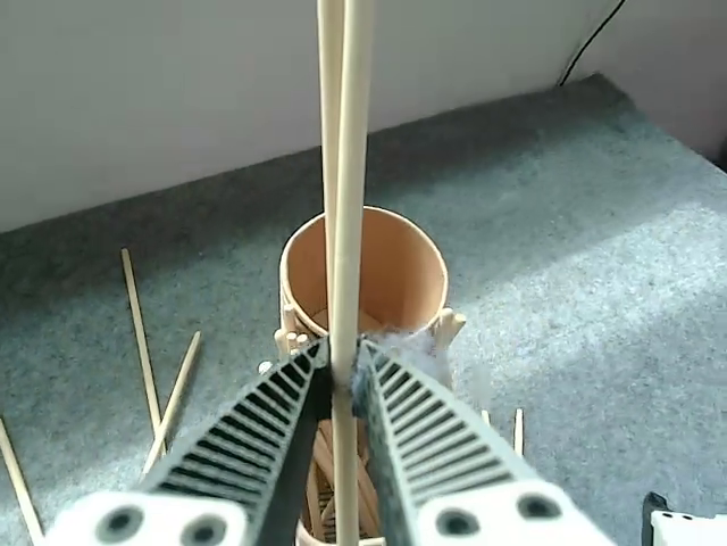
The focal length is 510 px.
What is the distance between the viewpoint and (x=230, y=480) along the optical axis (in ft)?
0.281

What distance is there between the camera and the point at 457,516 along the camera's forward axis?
0.076m

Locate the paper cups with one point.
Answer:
(364, 279)
